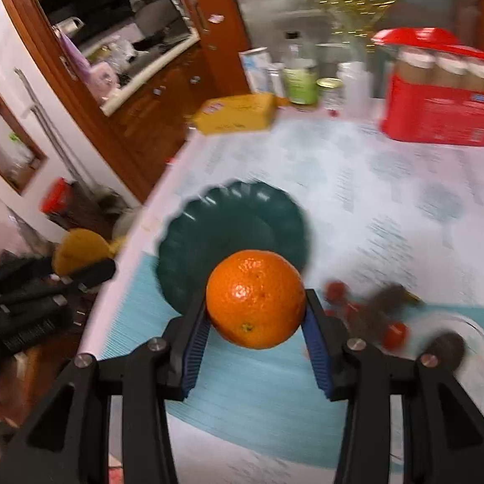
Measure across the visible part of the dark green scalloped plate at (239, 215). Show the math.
Real size ≈ 23.5 cm
Edges: (157, 264), (303, 215)
Size in the image = sqrt((303 - 157)^2 + (264 - 215)^2) = 154 px
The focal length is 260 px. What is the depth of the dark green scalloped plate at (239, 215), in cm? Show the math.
Depth = focal length * real size / size in the image = 260 * 23.5 / 154 = 39.7 cm
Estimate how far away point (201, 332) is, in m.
0.090
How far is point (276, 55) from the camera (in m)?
0.538
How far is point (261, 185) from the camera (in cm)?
41.1
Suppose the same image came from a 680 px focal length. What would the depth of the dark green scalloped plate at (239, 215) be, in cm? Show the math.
Depth = focal length * real size / size in the image = 680 * 23.5 / 154 = 103.8 cm
